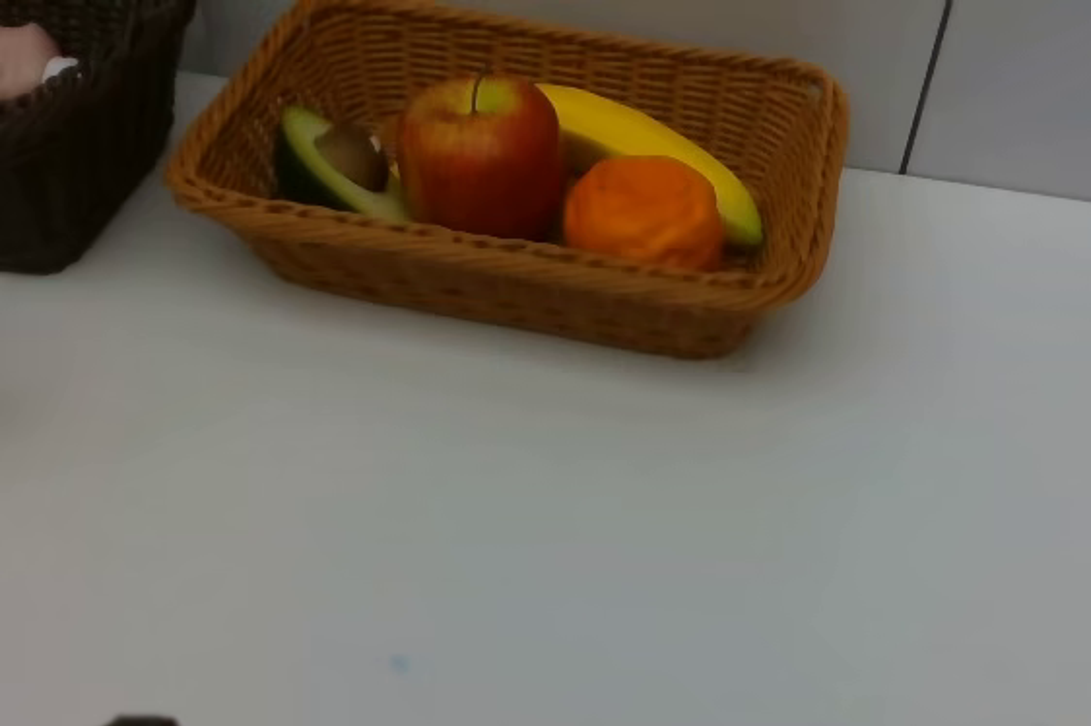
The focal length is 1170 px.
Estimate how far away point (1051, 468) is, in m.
0.525
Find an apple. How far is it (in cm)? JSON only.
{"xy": [480, 156], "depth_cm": 52.5}
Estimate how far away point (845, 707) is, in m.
0.435
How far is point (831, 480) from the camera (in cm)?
51.3
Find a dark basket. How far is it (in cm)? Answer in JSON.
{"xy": [78, 134], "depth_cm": 53.1}
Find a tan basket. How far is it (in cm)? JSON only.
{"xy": [812, 134], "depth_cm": 58.5}
